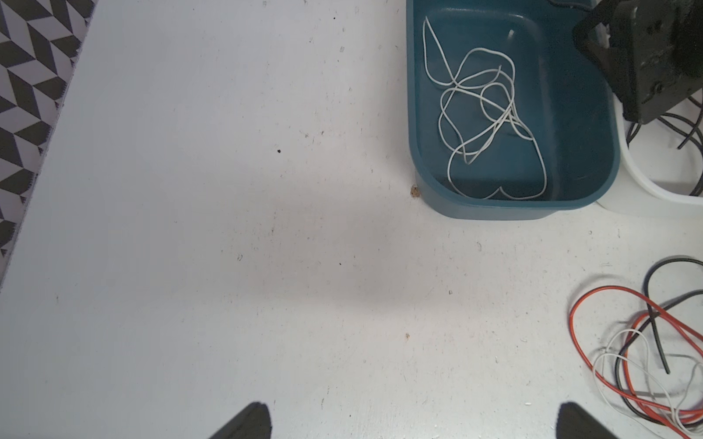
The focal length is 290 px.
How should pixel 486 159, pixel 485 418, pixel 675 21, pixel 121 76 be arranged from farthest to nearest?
pixel 121 76, pixel 486 159, pixel 485 418, pixel 675 21

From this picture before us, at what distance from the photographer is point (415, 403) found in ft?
0.731

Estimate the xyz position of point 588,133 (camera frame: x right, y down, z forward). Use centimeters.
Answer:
(20.8, -7.2, 23.1)

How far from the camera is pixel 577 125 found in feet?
0.811

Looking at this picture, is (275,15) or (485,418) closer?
(485,418)

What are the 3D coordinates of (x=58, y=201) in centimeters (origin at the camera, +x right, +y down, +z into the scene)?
(-24.1, -1.1, 30.0)

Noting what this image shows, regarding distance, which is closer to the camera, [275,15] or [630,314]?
[630,314]

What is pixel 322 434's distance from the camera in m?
0.222

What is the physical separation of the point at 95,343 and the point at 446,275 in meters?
0.285

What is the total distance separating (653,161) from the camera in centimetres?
26.6

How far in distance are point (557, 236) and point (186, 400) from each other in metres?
0.346

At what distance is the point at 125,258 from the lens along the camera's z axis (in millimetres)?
280

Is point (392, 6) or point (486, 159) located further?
point (392, 6)

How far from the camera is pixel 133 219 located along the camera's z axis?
0.291m

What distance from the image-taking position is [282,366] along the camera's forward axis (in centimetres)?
24.1

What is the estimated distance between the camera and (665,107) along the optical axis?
6.37 inches

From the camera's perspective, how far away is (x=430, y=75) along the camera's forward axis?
12.19 inches

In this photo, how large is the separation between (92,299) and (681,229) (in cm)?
54.5

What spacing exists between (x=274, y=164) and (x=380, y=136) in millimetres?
105

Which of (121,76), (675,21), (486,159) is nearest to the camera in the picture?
(675,21)

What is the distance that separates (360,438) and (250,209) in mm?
204

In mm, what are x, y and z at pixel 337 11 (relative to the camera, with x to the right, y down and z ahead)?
(-9, -212, 353)

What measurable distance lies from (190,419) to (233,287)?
9.5cm
